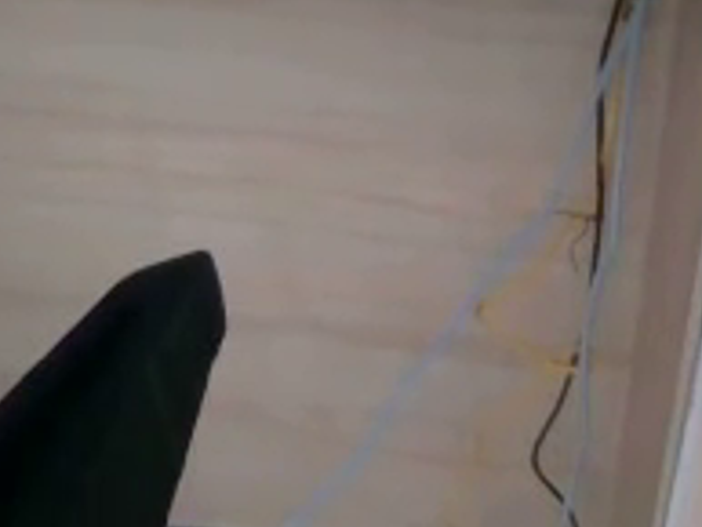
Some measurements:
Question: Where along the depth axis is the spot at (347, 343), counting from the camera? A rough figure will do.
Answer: Estimated at 42 inches.

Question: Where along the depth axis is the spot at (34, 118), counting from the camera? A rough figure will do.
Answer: Estimated at 39 inches.

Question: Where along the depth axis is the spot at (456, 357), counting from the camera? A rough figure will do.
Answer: Estimated at 41 inches.

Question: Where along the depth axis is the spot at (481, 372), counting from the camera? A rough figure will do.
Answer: Estimated at 42 inches.

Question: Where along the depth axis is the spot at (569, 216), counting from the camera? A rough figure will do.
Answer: Estimated at 36 inches.

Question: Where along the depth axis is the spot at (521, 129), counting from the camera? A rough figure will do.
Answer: Estimated at 35 inches.

